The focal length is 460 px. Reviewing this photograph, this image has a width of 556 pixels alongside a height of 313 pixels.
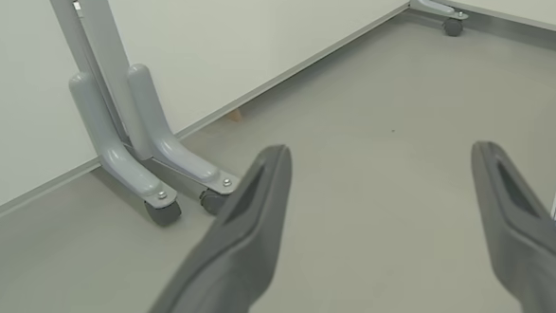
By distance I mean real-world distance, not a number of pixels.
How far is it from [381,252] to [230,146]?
0.336 metres

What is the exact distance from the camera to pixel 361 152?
0.840 metres

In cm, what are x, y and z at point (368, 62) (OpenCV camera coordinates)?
(21.5, -22.4, 107.3)

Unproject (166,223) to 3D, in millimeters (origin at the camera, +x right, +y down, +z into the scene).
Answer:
(-155, 94, 720)

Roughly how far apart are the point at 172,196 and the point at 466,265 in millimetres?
439

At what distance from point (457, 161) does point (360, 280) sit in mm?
316

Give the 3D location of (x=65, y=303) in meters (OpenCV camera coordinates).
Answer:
(-0.249, 0.175, 0.630)

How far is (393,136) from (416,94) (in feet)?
0.519

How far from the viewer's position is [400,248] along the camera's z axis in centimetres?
67.4

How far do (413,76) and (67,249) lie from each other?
2.413 ft

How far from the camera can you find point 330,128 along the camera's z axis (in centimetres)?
89.4

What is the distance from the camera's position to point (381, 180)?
782 millimetres

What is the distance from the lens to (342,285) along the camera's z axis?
0.632 metres

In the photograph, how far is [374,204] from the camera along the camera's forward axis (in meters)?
0.742

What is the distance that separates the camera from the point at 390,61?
1.077 meters

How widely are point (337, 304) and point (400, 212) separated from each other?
192 mm

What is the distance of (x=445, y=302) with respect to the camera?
0.606 metres

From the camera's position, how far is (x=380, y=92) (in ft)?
3.208
